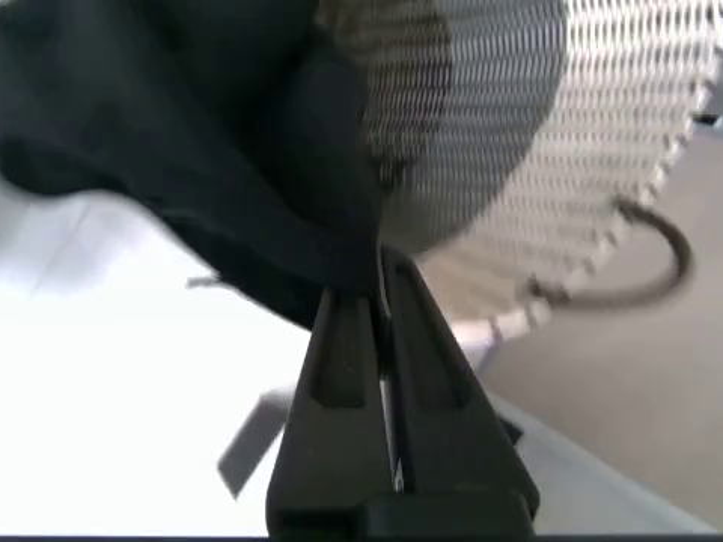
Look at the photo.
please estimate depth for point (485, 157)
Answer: About 0.589 m from the camera.
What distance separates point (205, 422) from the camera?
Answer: Maybe 0.797 m.
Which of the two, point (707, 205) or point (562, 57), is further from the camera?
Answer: Point (707, 205) lies farther out.
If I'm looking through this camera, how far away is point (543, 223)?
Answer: Approximately 0.476 m.
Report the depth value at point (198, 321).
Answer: It's 0.726 m away.
